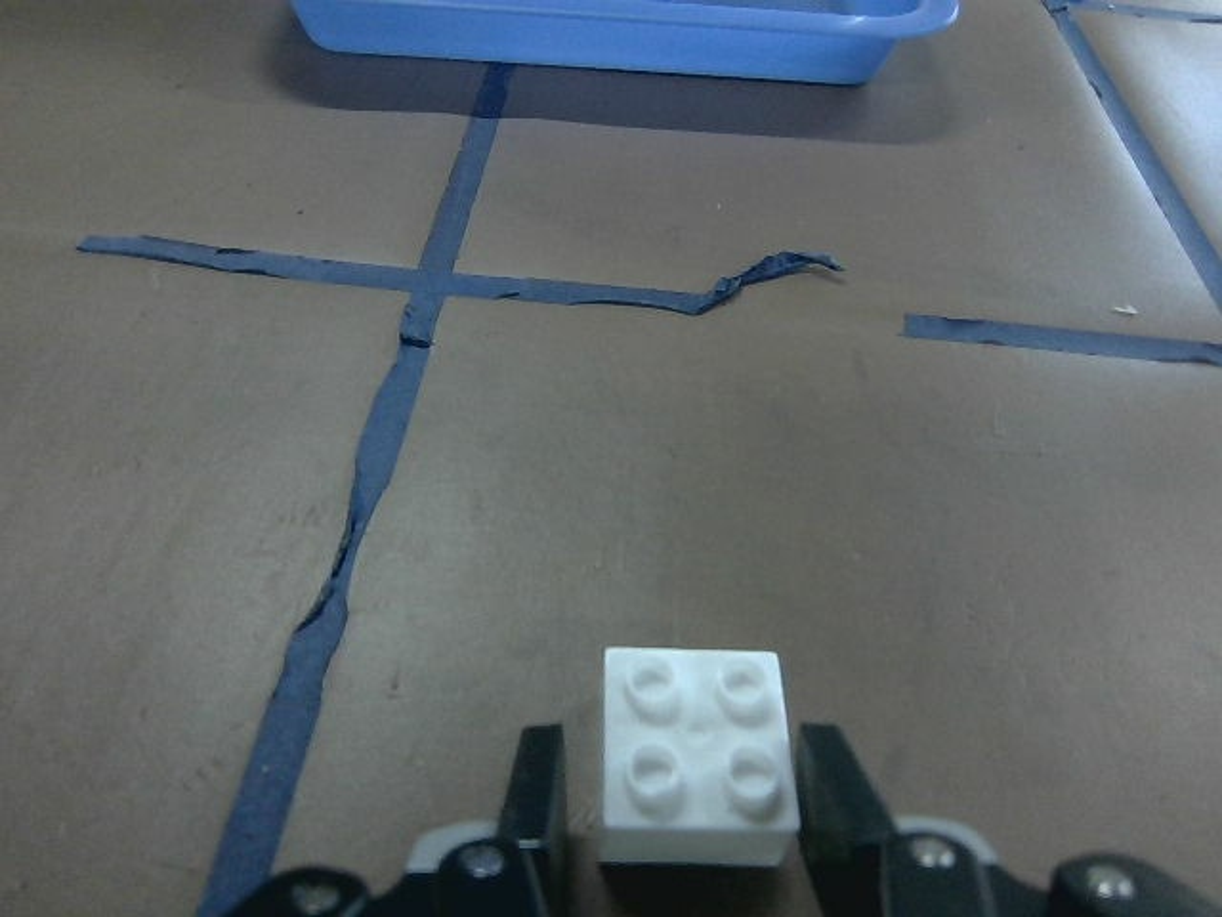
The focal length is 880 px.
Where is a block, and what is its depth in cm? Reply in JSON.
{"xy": [697, 765], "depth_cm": 14.4}
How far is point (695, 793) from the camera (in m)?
0.142
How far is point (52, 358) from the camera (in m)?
0.225
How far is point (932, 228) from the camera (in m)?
0.286
